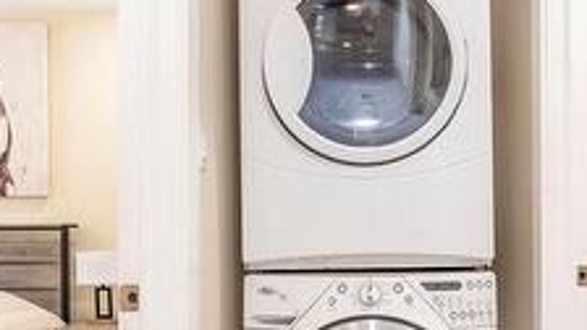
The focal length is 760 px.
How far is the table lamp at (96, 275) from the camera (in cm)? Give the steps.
Edge pixels: (94, 250), (93, 319)
Physical span ≈ 37.4 cm
Apparent span = √((94 − 93)² + (319 − 250)²) = 69 px
Distance from the camera = focal length × physical span ÷ apparent span = 760 × 37.4 ÷ 69 = 411.9 cm
